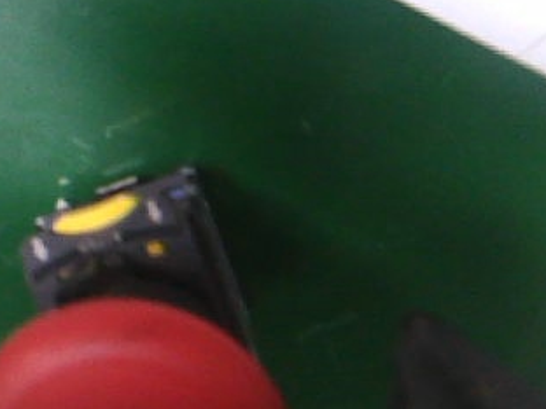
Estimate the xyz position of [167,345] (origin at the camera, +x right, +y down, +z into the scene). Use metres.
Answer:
(-0.012, 0.016, 0.099)

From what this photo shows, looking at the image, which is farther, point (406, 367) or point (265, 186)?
point (265, 186)

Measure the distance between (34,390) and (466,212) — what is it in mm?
98

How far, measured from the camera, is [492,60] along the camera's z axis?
16.2 cm

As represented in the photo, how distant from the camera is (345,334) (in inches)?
6.83

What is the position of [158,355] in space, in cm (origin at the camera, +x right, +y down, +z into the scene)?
(-1.3, 1.7, 9.8)

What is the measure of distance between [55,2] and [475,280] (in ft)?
0.312

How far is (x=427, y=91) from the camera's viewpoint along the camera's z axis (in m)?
0.162

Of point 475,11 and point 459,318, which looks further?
point 475,11

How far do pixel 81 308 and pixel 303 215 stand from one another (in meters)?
0.071

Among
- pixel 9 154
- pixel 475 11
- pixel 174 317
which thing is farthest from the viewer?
pixel 475 11

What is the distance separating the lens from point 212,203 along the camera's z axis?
16.4 centimetres

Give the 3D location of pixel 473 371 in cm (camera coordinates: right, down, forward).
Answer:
(2.2, 1.9, 10.3)

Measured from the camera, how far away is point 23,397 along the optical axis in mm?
97

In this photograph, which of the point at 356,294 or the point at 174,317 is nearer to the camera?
the point at 174,317

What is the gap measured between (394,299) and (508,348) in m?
0.024

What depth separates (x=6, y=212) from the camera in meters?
0.160

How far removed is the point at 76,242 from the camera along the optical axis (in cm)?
12.6

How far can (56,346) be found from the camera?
9.8 centimetres

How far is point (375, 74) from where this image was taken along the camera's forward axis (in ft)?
0.527

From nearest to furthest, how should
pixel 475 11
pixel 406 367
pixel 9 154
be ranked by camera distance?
pixel 406 367
pixel 9 154
pixel 475 11

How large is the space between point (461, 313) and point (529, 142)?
35 millimetres
